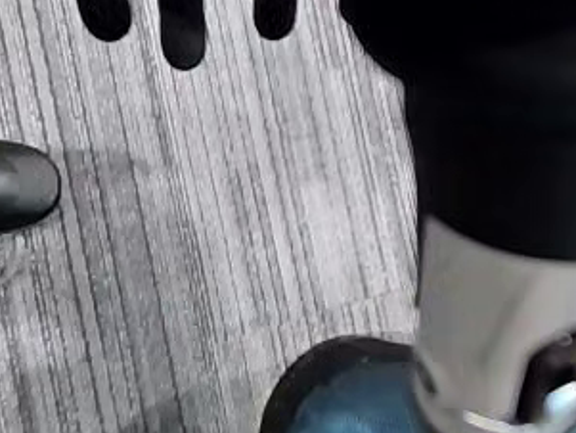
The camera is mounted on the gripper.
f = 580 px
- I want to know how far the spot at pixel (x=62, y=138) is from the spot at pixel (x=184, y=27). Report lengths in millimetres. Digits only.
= 280
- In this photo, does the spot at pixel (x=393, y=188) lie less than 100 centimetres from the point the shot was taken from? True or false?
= true
